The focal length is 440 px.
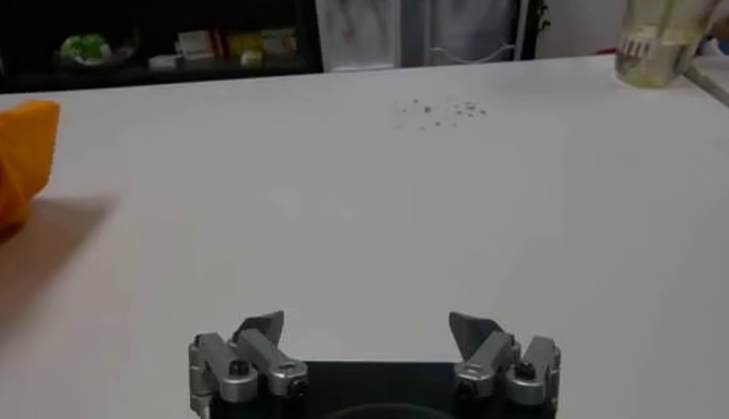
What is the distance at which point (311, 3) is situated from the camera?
5.731ft

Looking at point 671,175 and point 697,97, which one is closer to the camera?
point 671,175

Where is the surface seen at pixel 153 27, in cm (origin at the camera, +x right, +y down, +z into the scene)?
(-94.3, -81.3, 192.6)

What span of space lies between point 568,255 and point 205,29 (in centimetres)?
195.9

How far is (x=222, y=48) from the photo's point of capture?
1.887 m

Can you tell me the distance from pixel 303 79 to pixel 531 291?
1.659ft

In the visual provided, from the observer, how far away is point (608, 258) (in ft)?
1.120

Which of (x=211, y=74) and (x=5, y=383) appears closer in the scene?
(x=5, y=383)

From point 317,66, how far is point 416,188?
1.489 metres

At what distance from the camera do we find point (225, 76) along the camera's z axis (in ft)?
5.778

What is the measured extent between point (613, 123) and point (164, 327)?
507mm

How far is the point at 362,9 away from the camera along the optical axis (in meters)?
1.533

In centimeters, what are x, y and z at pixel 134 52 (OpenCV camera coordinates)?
(-102.0, -69.3, 189.8)

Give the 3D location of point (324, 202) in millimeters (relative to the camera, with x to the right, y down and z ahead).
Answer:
(-40, -6, 427)

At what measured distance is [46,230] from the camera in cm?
42.2

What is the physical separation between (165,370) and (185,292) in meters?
0.071

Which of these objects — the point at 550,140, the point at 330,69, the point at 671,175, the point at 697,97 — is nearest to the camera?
the point at 671,175

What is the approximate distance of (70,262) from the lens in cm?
38.2

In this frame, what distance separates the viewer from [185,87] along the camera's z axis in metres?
0.709

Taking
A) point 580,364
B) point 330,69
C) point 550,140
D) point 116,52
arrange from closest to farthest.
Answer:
point 580,364, point 550,140, point 330,69, point 116,52

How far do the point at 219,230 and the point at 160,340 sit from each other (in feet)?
0.399

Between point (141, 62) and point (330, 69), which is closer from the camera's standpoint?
point (330, 69)

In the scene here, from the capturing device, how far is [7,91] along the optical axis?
71.32 inches
